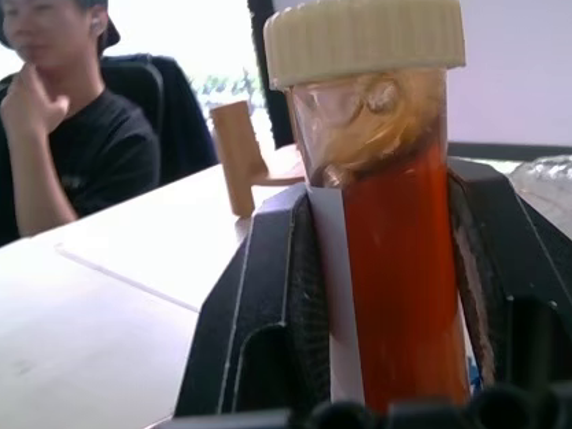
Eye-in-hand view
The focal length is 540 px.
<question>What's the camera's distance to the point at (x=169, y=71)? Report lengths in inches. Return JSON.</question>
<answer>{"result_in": 50.1}</answer>
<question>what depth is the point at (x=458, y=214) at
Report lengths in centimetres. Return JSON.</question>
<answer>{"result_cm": 8.7}</answer>
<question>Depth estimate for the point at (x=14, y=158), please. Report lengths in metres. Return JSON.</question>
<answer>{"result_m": 1.035}</answer>
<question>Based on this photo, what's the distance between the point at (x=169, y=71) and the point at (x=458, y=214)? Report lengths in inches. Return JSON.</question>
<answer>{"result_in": 49.9}</answer>
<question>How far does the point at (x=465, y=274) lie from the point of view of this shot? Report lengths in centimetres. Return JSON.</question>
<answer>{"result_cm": 8.5}</answer>
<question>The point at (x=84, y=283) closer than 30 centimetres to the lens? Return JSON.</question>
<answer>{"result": false}</answer>
